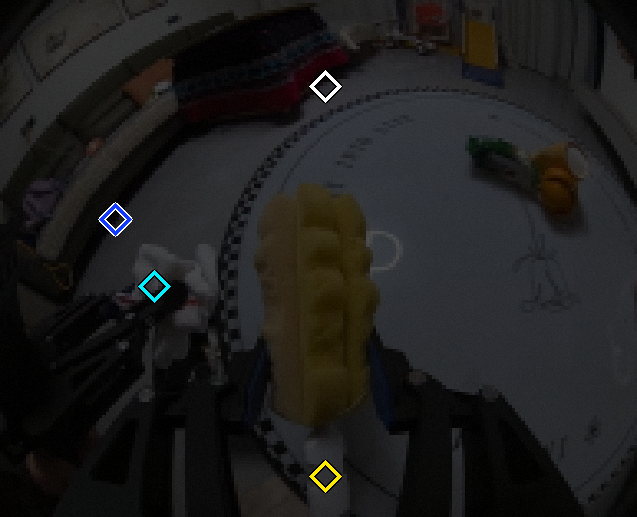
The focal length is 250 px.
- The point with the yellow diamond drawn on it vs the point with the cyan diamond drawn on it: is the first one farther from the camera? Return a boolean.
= false
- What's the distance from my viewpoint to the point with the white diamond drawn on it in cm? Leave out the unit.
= 150.3
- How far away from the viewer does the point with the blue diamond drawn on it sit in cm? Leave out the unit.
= 126.5
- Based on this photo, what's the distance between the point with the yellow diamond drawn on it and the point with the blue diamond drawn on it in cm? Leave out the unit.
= 183.6
